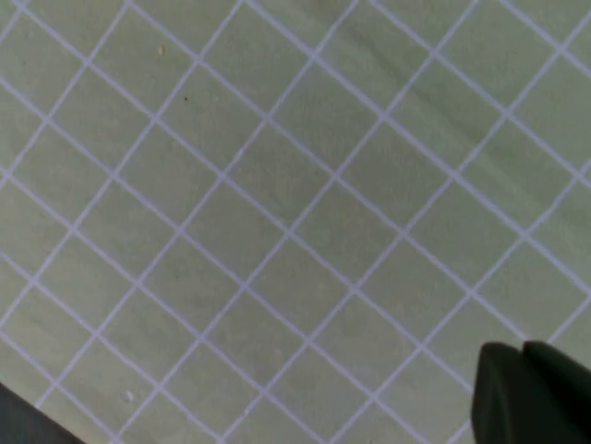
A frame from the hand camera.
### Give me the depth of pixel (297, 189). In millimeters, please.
Roughly 316 millimeters

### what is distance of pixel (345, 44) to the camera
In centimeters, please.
Roughly 30.4 centimeters

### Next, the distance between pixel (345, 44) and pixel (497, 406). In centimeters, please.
Roughly 24.5 centimeters

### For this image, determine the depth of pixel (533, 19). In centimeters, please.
Roughly 29.4 centimeters

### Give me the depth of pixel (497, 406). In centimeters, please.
Roughly 9.8 centimeters

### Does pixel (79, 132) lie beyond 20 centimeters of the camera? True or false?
True

